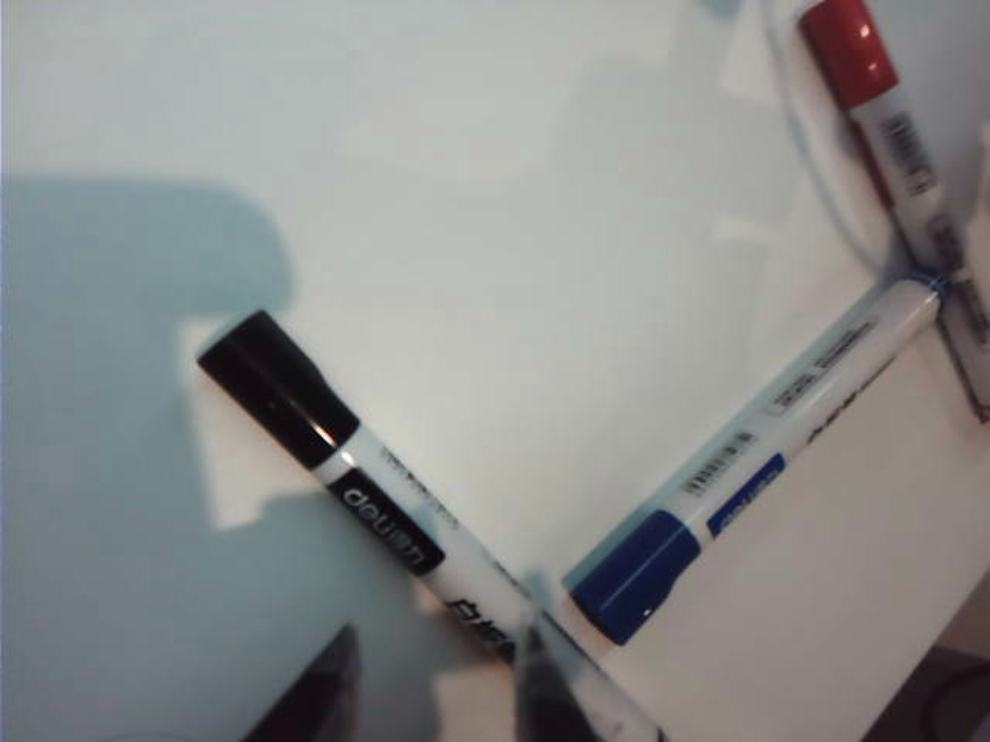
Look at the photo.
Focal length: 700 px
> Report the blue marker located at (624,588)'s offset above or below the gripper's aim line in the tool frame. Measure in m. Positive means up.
-0.044
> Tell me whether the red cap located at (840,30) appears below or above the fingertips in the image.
above
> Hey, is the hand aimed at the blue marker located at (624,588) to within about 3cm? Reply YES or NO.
NO
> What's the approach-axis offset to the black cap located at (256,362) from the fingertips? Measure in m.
0.055
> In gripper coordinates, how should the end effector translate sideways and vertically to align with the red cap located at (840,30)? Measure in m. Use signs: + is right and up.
[0.099, 0.068]
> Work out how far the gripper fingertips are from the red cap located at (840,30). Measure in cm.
19.4
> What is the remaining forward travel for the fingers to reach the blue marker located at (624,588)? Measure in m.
0.055
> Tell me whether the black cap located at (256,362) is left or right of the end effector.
left
